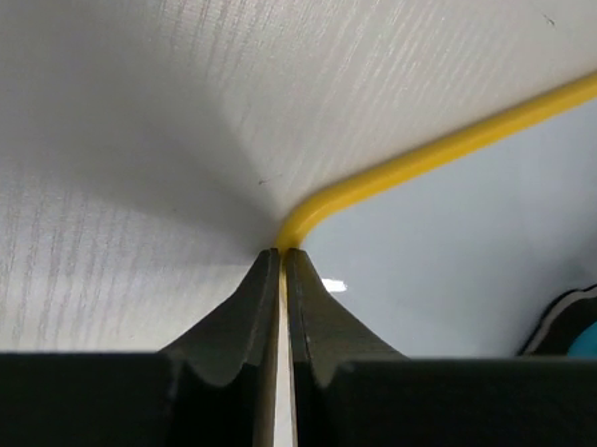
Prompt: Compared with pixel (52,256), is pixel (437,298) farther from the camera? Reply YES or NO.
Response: YES

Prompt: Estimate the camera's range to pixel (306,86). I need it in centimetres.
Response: 12.1cm

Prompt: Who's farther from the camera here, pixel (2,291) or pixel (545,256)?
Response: Pixel (545,256)

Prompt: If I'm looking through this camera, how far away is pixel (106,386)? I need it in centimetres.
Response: 3.3cm

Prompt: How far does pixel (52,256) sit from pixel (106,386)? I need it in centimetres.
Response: 10.1cm

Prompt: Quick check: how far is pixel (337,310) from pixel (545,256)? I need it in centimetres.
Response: 14.7cm

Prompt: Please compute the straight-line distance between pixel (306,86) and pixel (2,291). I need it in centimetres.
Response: 8.7cm

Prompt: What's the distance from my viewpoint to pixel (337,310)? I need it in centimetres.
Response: 9.9cm

